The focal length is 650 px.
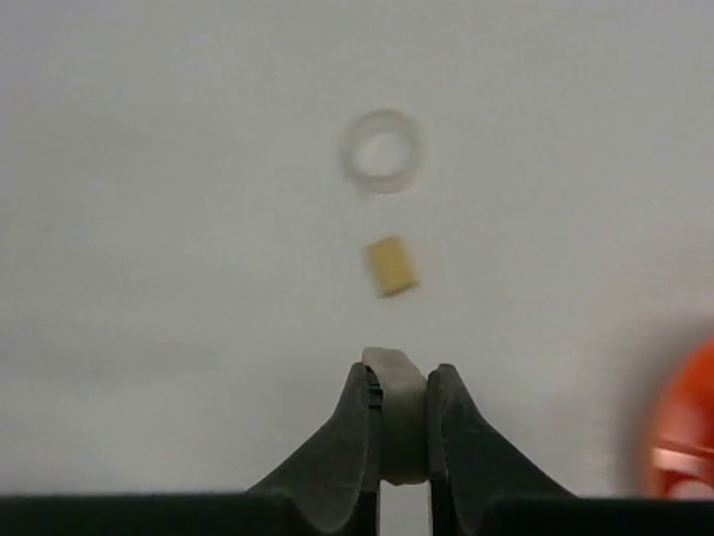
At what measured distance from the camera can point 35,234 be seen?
48.4cm

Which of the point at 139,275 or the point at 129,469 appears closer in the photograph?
the point at 129,469

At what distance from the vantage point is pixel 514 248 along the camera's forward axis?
1.260 ft

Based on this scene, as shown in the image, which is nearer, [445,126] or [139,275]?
[445,126]

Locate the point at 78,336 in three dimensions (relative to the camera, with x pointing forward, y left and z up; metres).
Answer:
(0.452, 0.186, -0.046)

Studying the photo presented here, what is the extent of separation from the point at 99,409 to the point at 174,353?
0.200 ft

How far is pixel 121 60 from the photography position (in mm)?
505

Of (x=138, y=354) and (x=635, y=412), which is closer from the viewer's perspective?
(x=635, y=412)

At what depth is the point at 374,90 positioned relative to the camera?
43.8 centimetres

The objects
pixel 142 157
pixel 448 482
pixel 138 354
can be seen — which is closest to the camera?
pixel 448 482

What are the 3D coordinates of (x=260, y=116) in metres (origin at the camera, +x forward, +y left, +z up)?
(0.458, 0.066, 0.104)

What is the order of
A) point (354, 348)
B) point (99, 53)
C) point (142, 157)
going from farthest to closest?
1. point (99, 53)
2. point (142, 157)
3. point (354, 348)

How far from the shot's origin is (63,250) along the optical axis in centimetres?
47.3

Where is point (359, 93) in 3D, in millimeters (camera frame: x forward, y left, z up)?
(441, -2, 117)

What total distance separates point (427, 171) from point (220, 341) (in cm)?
17.0

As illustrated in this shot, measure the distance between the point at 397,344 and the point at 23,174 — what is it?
0.314m

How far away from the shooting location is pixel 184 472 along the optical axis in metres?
0.406

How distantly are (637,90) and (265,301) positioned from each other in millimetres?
267

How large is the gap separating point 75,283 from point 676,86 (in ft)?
1.362

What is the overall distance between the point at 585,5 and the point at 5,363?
17.97 inches

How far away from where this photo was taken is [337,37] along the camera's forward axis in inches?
18.01

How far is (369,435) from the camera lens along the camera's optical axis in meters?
0.099

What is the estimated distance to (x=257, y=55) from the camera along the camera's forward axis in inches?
18.58
